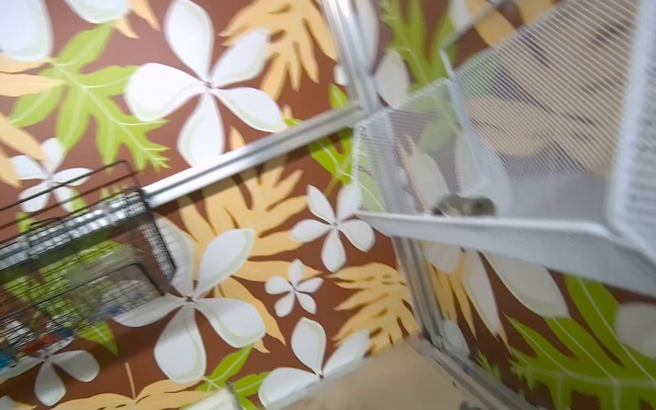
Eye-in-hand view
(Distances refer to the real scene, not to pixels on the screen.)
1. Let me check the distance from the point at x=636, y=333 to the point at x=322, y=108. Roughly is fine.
roughly 45 centimetres
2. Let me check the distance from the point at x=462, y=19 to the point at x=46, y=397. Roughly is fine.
roughly 73 centimetres
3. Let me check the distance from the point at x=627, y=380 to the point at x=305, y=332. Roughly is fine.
roughly 41 centimetres
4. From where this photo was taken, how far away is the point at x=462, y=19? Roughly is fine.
roughly 35 centimetres
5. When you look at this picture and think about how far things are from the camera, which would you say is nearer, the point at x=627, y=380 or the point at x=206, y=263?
the point at x=627, y=380
